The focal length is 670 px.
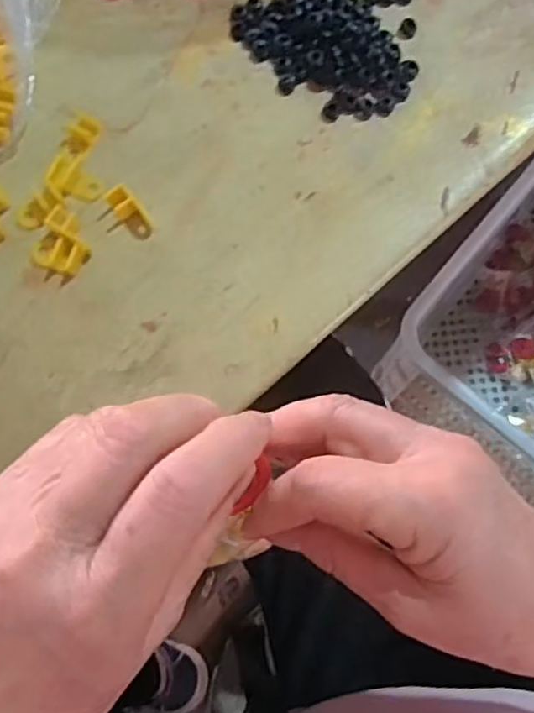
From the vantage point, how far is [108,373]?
328mm

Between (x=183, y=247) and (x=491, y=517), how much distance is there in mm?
207

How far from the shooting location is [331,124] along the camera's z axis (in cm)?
35.8

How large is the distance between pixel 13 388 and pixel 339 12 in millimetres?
260

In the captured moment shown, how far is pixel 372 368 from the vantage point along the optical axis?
1.018 m

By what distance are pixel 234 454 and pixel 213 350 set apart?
140 millimetres

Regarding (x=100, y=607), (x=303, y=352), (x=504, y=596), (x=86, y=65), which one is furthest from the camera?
(x=86, y=65)

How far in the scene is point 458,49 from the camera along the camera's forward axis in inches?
14.50

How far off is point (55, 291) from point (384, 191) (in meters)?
0.176

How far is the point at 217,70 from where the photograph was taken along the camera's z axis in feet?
1.207

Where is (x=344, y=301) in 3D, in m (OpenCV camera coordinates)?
(0.039, -0.028, 0.335)

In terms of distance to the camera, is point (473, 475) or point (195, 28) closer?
point (473, 475)

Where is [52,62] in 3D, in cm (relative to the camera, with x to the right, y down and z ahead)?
(-11.6, -15.9, 36.7)

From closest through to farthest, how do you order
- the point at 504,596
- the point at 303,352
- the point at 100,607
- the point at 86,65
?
the point at 100,607 → the point at 504,596 → the point at 303,352 → the point at 86,65

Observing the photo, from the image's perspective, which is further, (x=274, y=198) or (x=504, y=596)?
(x=274, y=198)

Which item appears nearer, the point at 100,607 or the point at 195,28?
the point at 100,607

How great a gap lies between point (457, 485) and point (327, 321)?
0.463ft

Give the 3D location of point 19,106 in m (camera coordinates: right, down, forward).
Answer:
(-0.127, -0.128, 0.350)

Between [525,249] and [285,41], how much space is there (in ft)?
2.758

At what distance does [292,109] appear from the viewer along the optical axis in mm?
360

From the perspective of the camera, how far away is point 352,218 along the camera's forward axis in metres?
0.345

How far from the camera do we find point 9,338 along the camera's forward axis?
337mm

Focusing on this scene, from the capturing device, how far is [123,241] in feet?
1.139
